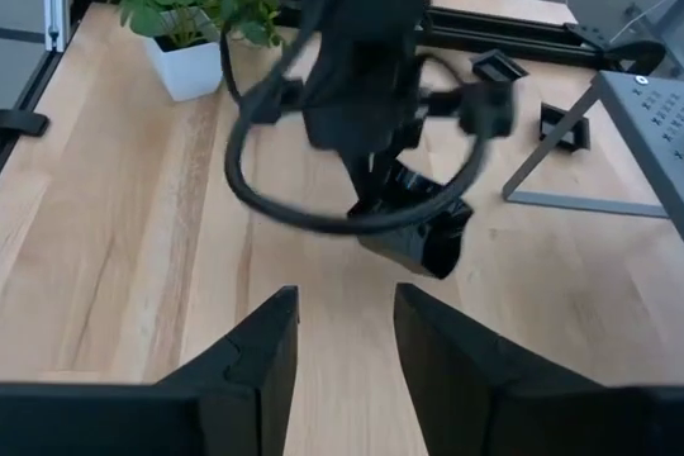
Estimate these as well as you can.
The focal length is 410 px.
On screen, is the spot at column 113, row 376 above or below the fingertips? The spot at column 113, row 376 appears below the fingertips in the image.
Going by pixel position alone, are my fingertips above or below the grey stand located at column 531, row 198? In the picture, the fingertips are below the grey stand located at column 531, row 198.
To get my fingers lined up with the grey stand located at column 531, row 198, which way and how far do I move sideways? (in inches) Should be 9.3 in right.
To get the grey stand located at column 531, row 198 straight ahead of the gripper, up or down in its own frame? You'd move down.
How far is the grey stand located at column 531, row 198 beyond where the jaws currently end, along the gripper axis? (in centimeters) That'd be 33.2 cm.
